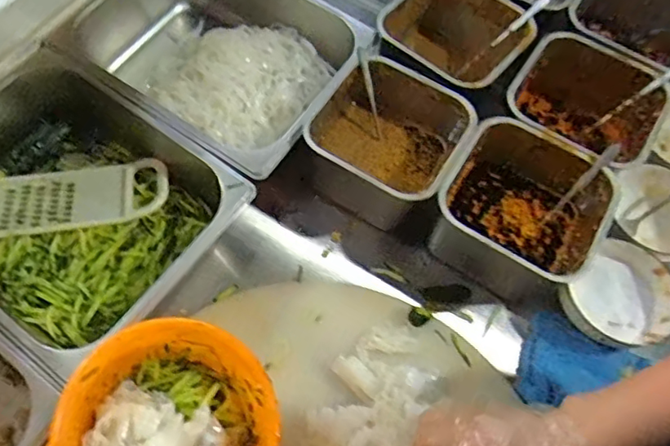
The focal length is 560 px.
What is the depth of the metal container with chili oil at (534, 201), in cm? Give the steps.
Edge pixels: (466, 151), (606, 234)
True size ≈ 17.7 cm
Size in the image = sqrt((606 - 466)^2 + (234 - 151)^2) = 163 px
Depth = focal length * true size / size in the image = 560 * 17.7 / 163 = 60.8 cm
